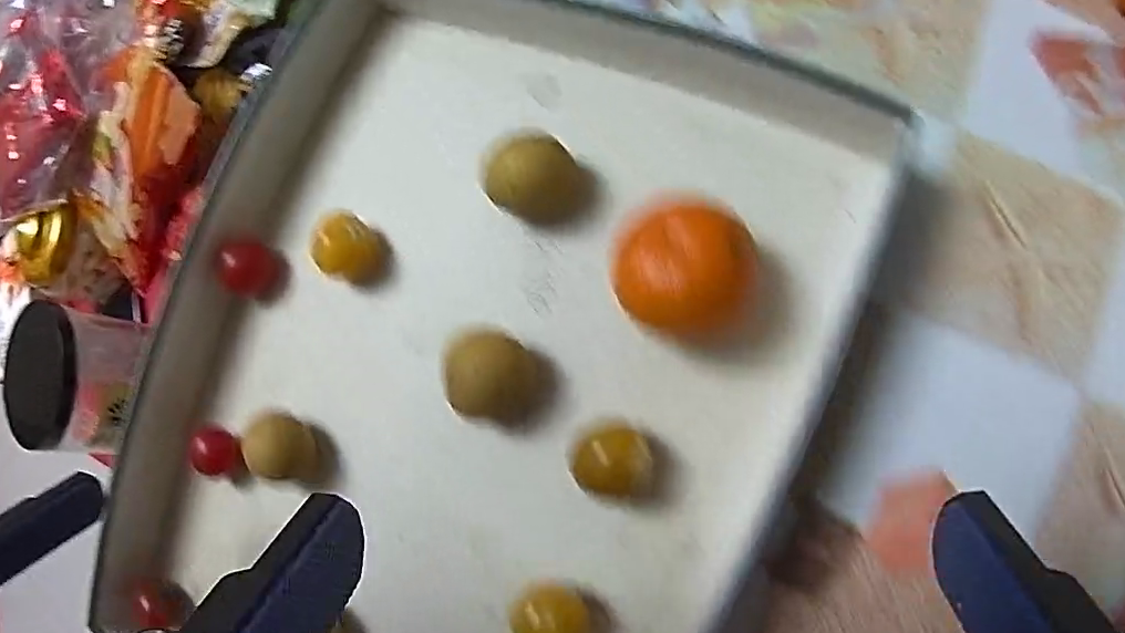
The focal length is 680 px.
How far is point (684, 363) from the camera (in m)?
0.196
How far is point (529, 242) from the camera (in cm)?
21.0
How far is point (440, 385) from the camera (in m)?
0.207
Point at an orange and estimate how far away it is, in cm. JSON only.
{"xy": [683, 269], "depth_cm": 16.8}
